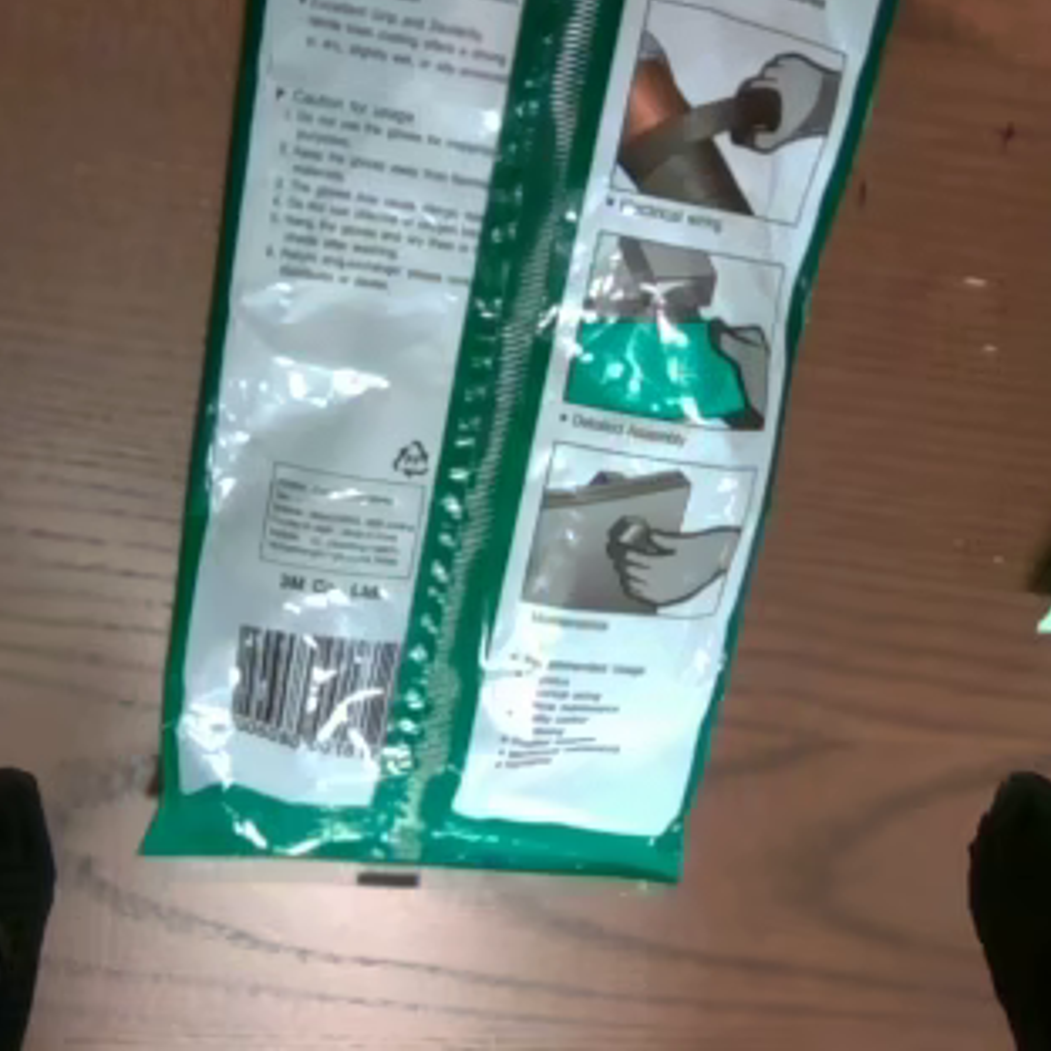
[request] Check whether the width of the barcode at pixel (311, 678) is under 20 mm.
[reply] no
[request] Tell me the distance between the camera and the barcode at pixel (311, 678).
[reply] 254 mm
